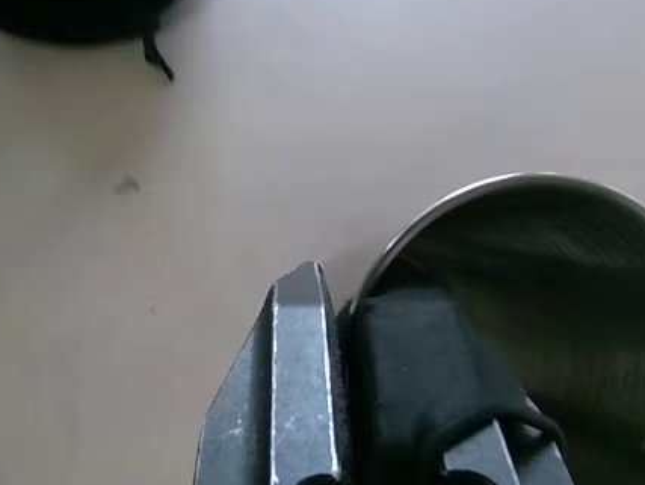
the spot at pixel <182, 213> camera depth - 20.4 centimetres.
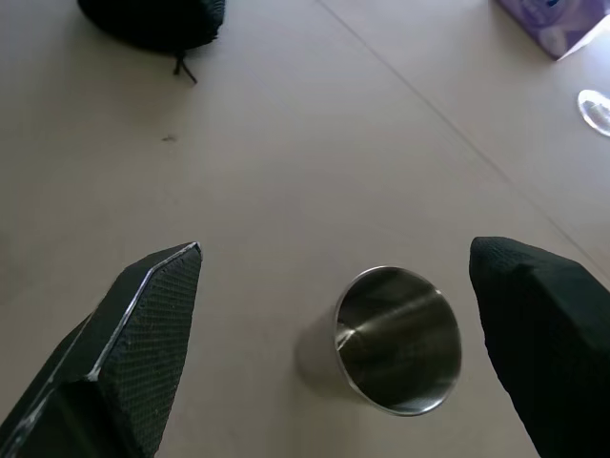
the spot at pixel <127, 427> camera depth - 6.1 centimetres.
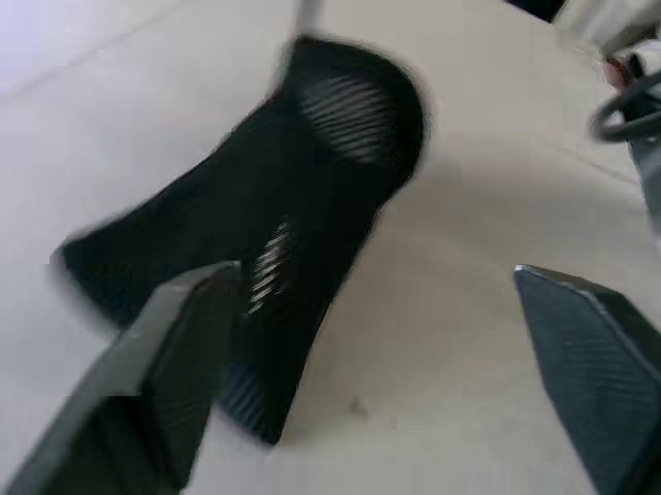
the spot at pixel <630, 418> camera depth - 6.2 centimetres.
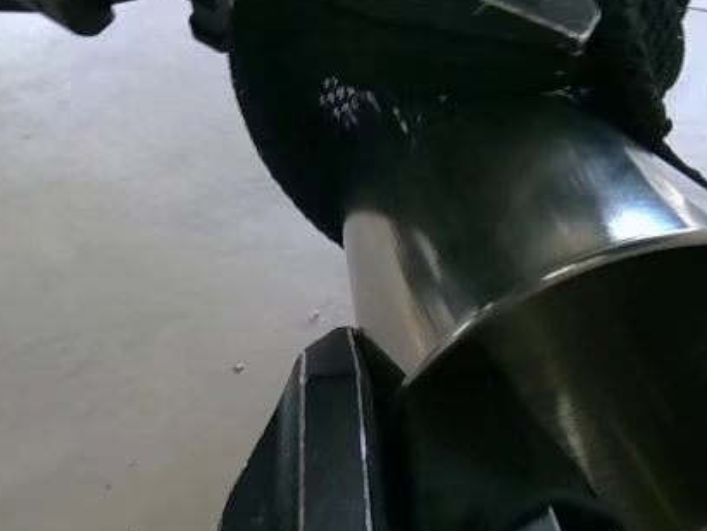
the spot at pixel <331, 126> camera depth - 10.0 centimetres.
